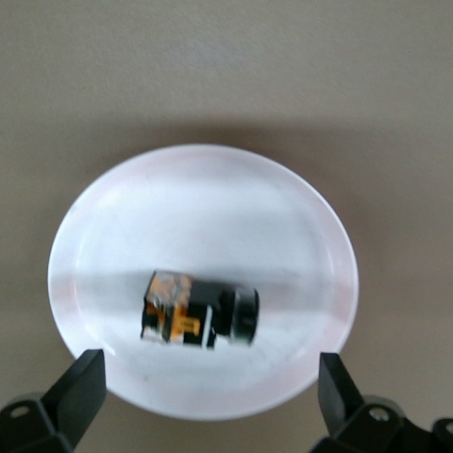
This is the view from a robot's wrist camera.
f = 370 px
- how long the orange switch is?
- 2.6 in
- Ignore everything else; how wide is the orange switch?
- 1.5 in
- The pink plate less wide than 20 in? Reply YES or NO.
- YES
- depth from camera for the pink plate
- 8.4 in
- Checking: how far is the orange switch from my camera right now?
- 8.1 in
